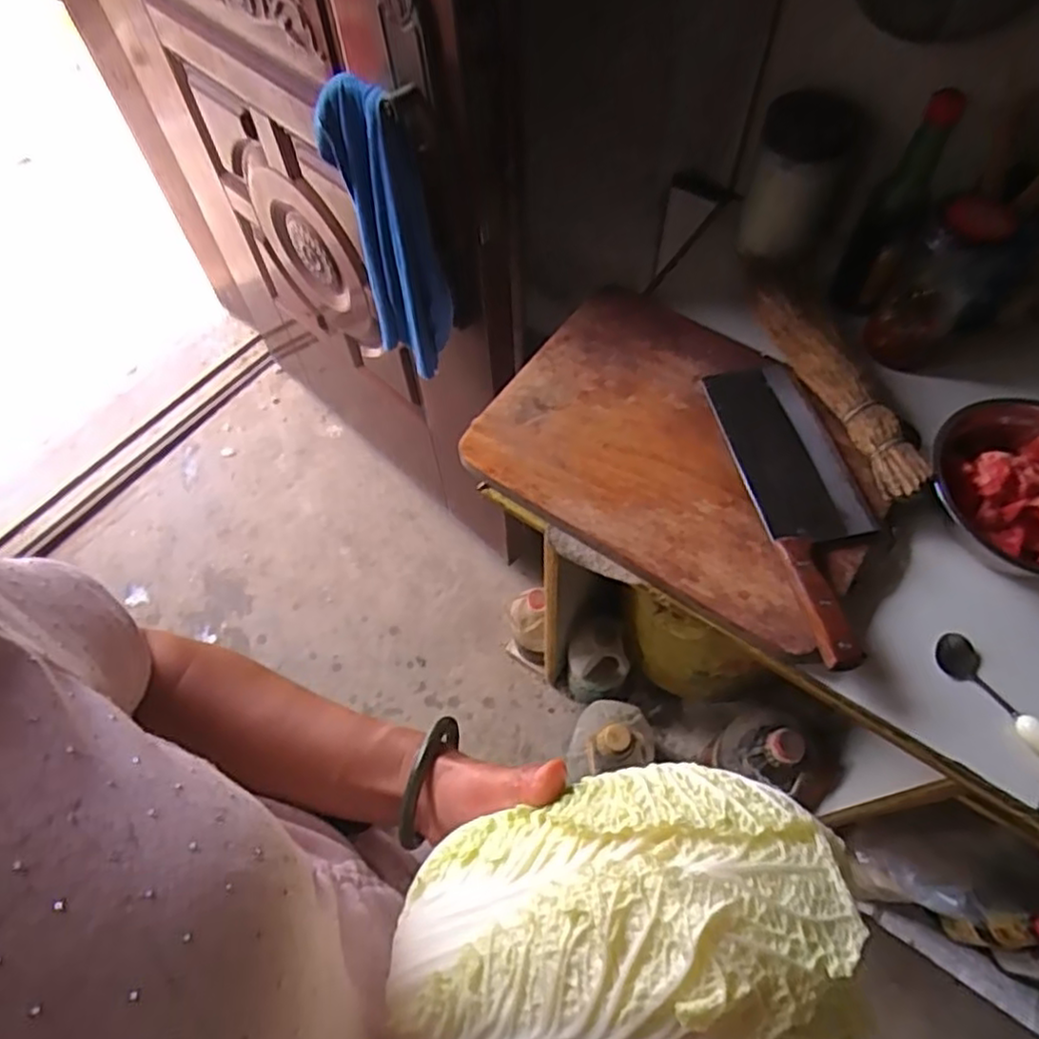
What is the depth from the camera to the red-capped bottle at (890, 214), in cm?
76.3
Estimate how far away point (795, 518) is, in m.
0.650
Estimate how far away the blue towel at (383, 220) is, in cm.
82.7
